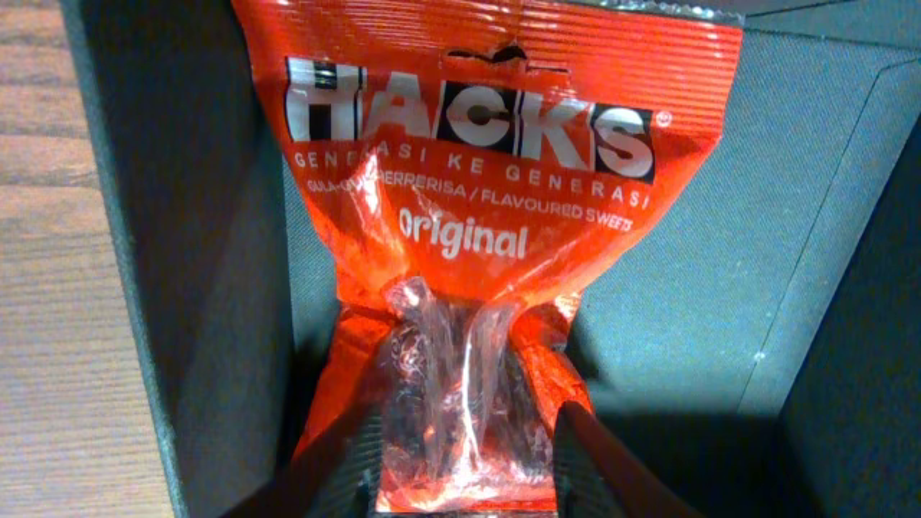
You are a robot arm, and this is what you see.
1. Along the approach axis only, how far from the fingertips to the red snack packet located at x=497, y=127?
3.4 centimeters.
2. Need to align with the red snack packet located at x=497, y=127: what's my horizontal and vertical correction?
0.8 centimeters to the right and 5.3 centimeters up.
